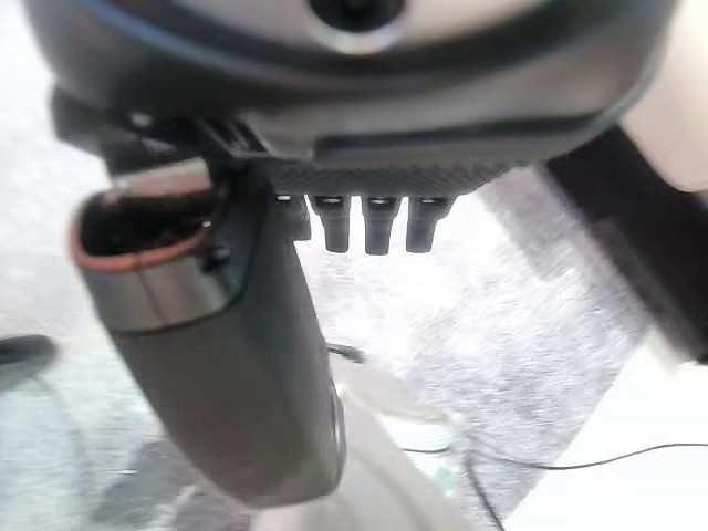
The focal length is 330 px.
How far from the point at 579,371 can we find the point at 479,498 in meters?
0.29

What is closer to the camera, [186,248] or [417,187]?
[186,248]

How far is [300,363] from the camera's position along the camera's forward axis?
0.07 m

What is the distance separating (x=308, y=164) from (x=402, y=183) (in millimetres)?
26

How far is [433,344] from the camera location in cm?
58.1

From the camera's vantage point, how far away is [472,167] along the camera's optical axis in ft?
0.23

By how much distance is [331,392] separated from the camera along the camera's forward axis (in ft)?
0.28

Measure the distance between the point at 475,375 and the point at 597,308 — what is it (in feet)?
0.92

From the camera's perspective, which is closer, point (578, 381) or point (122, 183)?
point (122, 183)

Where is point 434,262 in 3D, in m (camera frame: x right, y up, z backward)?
(0.148, 0.028, -0.599)

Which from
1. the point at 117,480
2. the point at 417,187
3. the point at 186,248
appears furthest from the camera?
the point at 117,480

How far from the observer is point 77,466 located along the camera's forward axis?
0.49 meters

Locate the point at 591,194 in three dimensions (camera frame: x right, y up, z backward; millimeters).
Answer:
(430, 152, -596)

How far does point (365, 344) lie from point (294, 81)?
0.54 meters

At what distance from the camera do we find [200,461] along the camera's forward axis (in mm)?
76

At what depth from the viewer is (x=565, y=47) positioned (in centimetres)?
4.3

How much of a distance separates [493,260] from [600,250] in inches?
8.84

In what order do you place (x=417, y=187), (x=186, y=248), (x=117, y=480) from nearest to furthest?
1. (x=186, y=248)
2. (x=417, y=187)
3. (x=117, y=480)

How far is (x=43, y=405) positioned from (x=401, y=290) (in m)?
0.58

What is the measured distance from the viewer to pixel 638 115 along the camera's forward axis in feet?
1.31

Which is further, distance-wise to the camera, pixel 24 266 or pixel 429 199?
pixel 24 266

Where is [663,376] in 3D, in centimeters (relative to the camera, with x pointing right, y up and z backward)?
(60.3, -19.0, -63.7)

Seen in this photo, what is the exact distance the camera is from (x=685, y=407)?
63.7 cm
